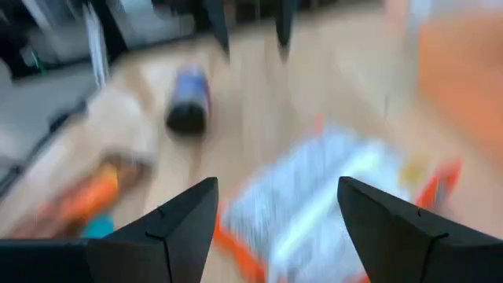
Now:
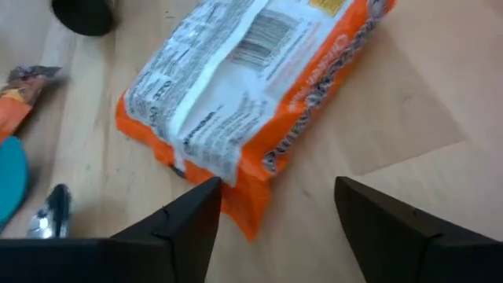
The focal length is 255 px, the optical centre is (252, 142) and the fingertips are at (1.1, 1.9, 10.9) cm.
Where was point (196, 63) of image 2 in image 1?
[297, 207]
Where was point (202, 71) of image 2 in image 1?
[302, 218]
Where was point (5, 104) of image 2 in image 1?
[103, 186]
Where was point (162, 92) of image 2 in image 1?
[267, 223]
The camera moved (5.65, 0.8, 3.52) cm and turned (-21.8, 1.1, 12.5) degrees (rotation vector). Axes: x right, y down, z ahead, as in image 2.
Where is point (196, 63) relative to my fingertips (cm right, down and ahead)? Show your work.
Match in image 1: (297, 207)
Lens distortion: small
Without the rotation = (297, 207) rotated by (21.8, -1.1, -12.5) degrees = (293, 99)
Shift in x = 293 − 196 = 97 px
Pixels from centre = 293 − 252 = 41 px
Depth = (focal length × move right − pixels from centre × move ahead) / shift = (255 × 5.65 − 41 × 3.52) / 97 = (1440.75 − 144.32) / 97 = 1296.43 / 97 = 13.4 cm
Right of the camera = (x − centre x) × depth / focal length = (196 − 252) × 13.4 / 255 = -2.9 cm
Down from the camera = (y − centre y) × depth / focal length = (63 − 142) × 13.4 / 255 = -4.2 cm
Offset = (right, down, depth) − fingertips = (-2.9, -4.2, 13.4) − (1.1, 1.9, 10.9) = (-4.0, -6.1, 2.5) cm
Would the fingertips close on that exact spot? no
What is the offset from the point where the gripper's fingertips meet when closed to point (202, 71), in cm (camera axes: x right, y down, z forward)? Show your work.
Match in image 1: (302, 218)
Lens distortion: small
Without the rotation = (302, 218) rotated by (21.8, -1.1, -12.5) degrees = (300, 108)
Shift in x = 300 − 202 = 98 px
Pixels from centre = 300 − 252 = 48 px
Depth = (focal length × move right − pixels from centre × move ahead) / shift = (255 × 5.65 − 48 × 3.52) / 98 = (1440.75 − 168.96) / 98 = 1271.79 / 98 = 13.0 cm
Right of the camera = (x − centre x) × depth / focal length = (202 − 252) × 13.0 / 255 = -2.5 cm
Down from the camera = (y − centre y) × depth / focal length = (71 − 142) × 13.0 / 255 = -3.6 cm
Offset = (right, down, depth) − fingertips = (-2.5, -3.6, 13.0) − (1.1, 1.9, 10.9) = (-3.6, -5.5, 2.1) cm
Would the fingertips close on that exact spot? no
